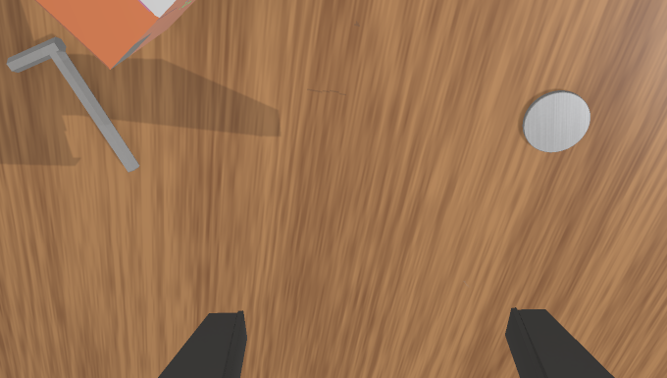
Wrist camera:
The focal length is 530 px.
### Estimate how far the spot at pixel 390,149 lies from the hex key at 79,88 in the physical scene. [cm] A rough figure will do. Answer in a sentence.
It's about 11 centimetres.

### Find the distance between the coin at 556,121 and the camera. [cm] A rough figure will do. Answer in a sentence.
I'd say 18 centimetres.

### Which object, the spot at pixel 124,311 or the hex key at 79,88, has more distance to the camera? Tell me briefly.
Looks like the spot at pixel 124,311.

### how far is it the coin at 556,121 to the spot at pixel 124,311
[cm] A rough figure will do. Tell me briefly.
Around 19 centimetres.

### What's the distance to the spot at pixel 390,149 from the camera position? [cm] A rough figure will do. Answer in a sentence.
I'd estimate 19 centimetres.

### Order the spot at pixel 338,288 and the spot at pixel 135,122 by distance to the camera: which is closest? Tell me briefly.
Looks like the spot at pixel 135,122.

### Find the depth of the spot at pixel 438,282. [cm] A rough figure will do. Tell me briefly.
Looks like 21 centimetres.

